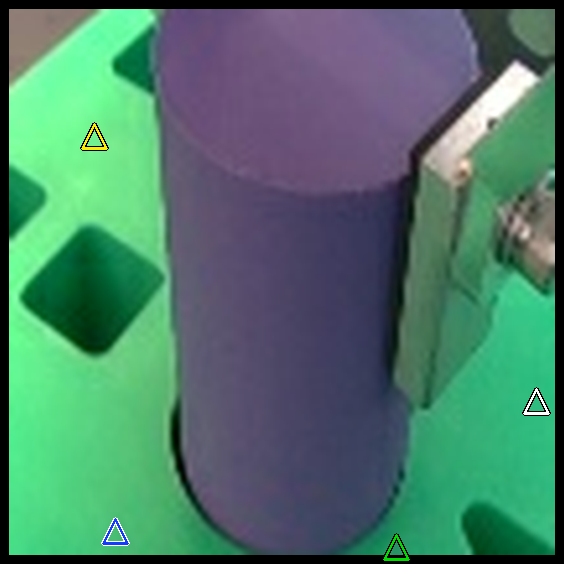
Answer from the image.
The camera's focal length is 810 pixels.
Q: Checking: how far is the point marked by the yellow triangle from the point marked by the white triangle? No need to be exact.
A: Roughly 13 cm
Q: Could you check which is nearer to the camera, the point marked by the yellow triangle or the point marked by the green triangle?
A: The point marked by the green triangle
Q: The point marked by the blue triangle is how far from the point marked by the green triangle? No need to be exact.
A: Roughly 6 cm
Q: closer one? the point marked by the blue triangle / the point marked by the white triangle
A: The point marked by the blue triangle
